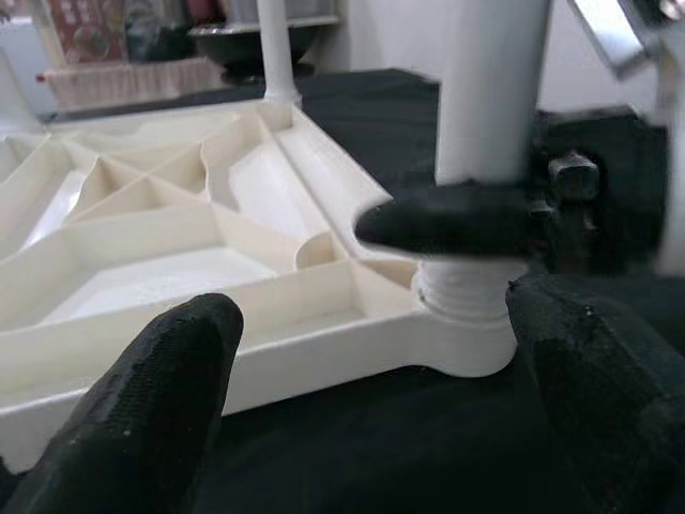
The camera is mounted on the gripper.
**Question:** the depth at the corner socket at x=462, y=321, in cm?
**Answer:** In camera coordinates, the corner socket at x=462, y=321 has a depth of 19.3cm.

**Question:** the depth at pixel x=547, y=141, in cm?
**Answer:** In camera coordinates, pixel x=547, y=141 has a depth of 15.4cm.

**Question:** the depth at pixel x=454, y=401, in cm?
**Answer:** In camera coordinates, pixel x=454, y=401 has a depth of 19.2cm.

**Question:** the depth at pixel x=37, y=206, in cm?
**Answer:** In camera coordinates, pixel x=37, y=206 has a depth of 37.7cm.

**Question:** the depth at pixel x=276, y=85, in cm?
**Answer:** In camera coordinates, pixel x=276, y=85 has a depth of 56.3cm.

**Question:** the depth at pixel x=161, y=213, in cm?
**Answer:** In camera coordinates, pixel x=161, y=213 has a depth of 30.7cm.

